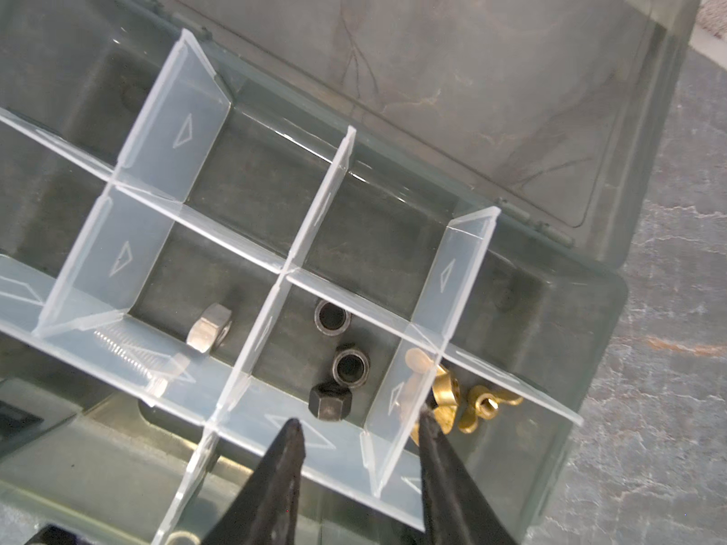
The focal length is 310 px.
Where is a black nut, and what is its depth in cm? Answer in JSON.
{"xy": [330, 400], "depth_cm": 16.0}
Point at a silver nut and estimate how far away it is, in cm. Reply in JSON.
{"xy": [212, 326], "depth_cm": 15.2}
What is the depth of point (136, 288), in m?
0.164
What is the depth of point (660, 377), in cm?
20.1
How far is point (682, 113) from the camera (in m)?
0.202
